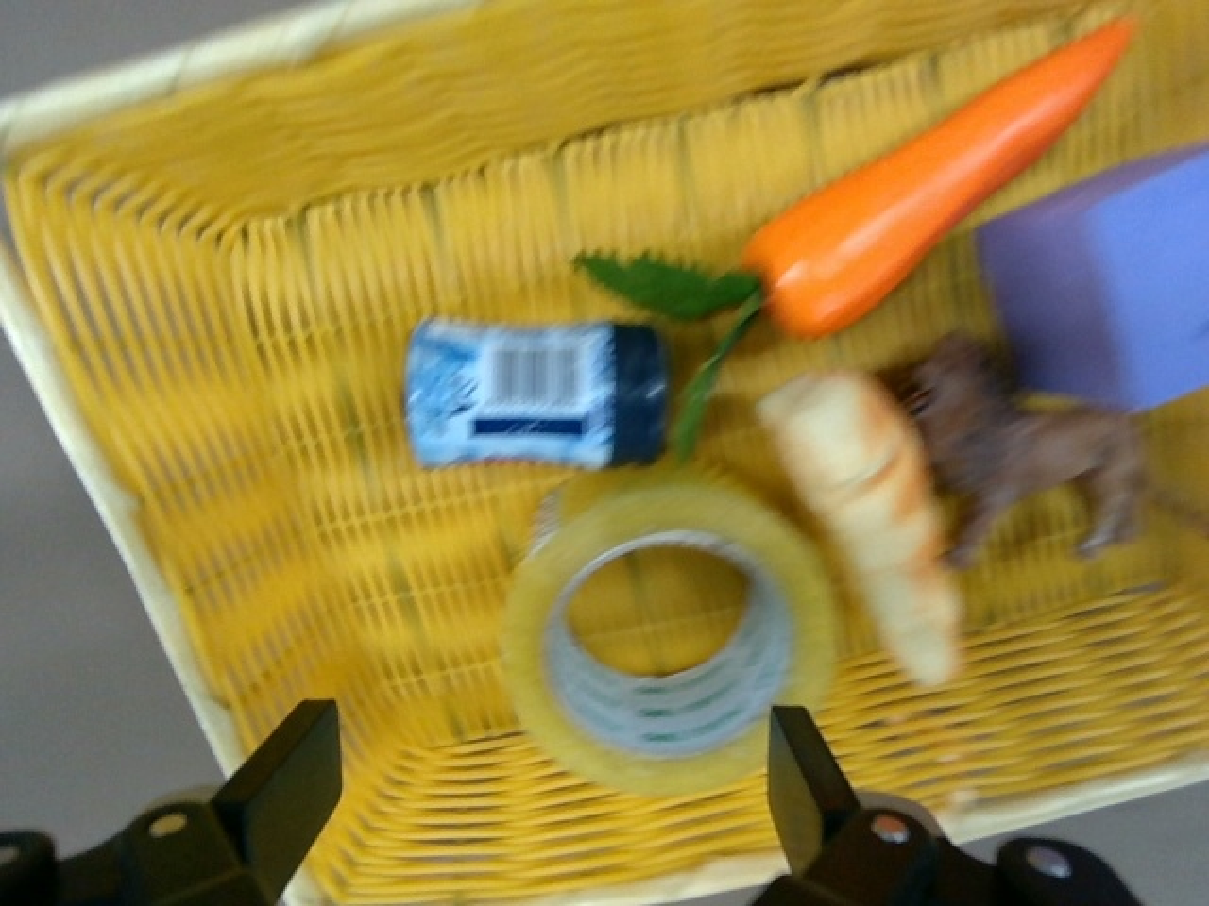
Which side edge of the image is the toy carrot at (820, 265) close to, left or right?
Right.

Suppose a gust pushed the small blue-labelled bottle at (569, 395) leftward in the camera's view. Would that bring it nearer to the toy carrot at (820, 265) side to side?
No.

